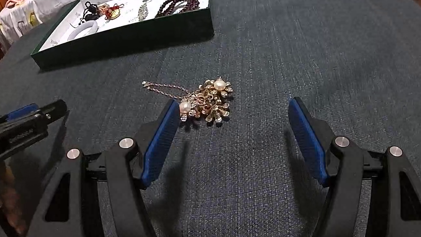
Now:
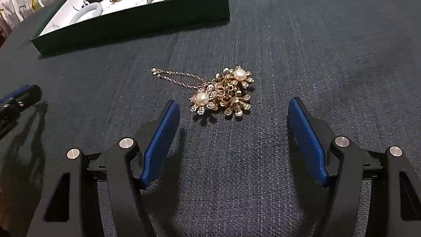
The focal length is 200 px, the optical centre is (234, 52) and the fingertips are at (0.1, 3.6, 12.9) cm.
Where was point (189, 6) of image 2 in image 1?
[177, 23]
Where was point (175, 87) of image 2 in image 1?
[163, 98]
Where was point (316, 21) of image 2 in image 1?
[297, 33]
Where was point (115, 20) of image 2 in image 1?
[109, 37]
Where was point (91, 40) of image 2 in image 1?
[86, 56]
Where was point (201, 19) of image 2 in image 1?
[187, 35]
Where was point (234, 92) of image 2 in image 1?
[214, 101]
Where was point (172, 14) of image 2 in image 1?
[161, 31]
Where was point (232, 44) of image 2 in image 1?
[215, 58]
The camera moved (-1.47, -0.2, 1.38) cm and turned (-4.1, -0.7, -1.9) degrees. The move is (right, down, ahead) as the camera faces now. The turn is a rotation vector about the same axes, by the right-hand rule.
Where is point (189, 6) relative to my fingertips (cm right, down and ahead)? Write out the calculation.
In image 1: (177, 23)
Lens distortion: small
Corrected for the turn = (177, 23) rotated by (4.1, 0.7, 1.9) degrees = (180, 6)
Shift in x = 180 - 189 = -9 px, too small to triangulate
Depth ~ 19.4 cm
Right of the camera ~ -4.5 cm
Down from the camera ~ -4.7 cm
From the fingertips = (right, down, depth) - fingertips = (-4.5, -4.7, 19.4) - (0.1, 3.6, 12.9) = (-4.6, -8.3, 6.5) cm
If I closed now, would that point be between the fingertips? no
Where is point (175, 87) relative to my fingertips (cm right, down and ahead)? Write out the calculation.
In image 1: (163, 98)
Lens distortion: too large to triangulate
Depth ~ 15.7 cm
Right of the camera ~ -4.8 cm
Down from the camera ~ 2.8 cm
From the fingertips = (right, down, depth) - fingertips = (-4.8, 2.8, 15.7) - (0.1, 3.6, 12.9) = (-4.9, -0.8, 2.8) cm
If I closed now, would that point be between the fingertips? no
